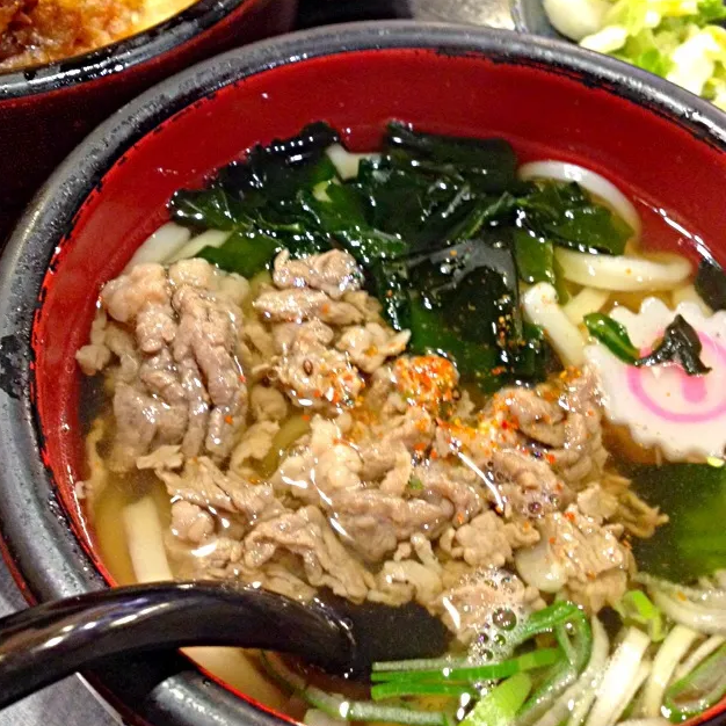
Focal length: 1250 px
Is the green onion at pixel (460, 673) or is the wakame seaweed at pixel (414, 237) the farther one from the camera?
The wakame seaweed.
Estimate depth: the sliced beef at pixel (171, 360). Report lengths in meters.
0.295 m.
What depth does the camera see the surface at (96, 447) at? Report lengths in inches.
11.3 in.
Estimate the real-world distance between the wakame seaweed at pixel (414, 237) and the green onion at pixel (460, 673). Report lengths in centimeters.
11.4 cm.
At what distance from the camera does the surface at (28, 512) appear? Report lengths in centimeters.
23.9 cm.
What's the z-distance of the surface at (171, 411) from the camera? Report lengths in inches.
11.4 in.
